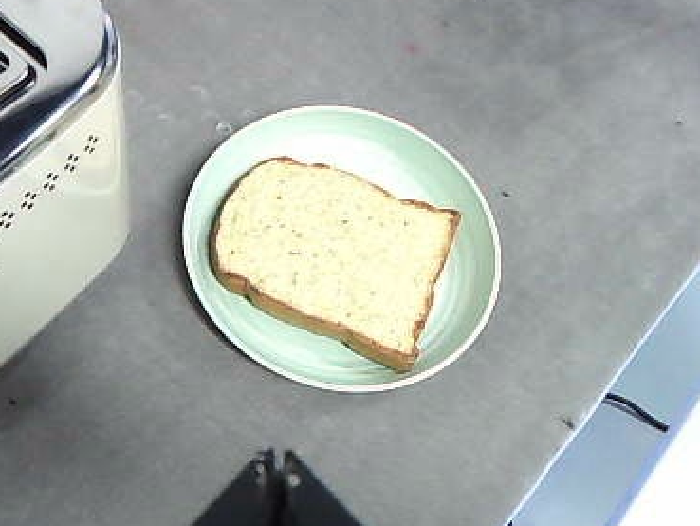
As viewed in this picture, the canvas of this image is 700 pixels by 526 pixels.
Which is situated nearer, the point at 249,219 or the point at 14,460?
the point at 14,460

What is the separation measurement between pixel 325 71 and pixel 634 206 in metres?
0.234

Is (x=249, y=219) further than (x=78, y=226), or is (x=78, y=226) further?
(x=249, y=219)

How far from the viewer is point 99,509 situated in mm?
459

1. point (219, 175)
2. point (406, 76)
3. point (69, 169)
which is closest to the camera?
point (69, 169)

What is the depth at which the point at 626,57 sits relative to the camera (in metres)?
0.680

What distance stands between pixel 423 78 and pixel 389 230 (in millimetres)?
152

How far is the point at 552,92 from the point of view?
2.137 ft

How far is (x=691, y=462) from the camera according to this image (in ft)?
1.755

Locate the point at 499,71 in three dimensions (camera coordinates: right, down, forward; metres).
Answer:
(0.109, -0.140, 0.652)

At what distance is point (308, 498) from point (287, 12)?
22.63 inches

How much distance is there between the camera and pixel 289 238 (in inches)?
20.65

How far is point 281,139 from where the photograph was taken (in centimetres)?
57.8

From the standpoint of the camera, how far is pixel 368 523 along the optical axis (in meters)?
0.482

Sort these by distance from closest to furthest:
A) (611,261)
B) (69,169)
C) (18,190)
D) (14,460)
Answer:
(18,190) → (69,169) → (14,460) → (611,261)

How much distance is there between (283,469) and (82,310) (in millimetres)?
419

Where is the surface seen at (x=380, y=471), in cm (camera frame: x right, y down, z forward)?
(1.8, 12.1, 49.7)

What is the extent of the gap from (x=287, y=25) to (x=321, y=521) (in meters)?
0.573

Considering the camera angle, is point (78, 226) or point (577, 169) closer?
point (78, 226)

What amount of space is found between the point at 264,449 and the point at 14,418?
0.144 metres

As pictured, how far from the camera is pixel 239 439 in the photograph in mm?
491

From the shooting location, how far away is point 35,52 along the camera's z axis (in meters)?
0.367

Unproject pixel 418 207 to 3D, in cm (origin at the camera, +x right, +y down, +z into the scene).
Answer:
(4.3, -3.5, 55.1)
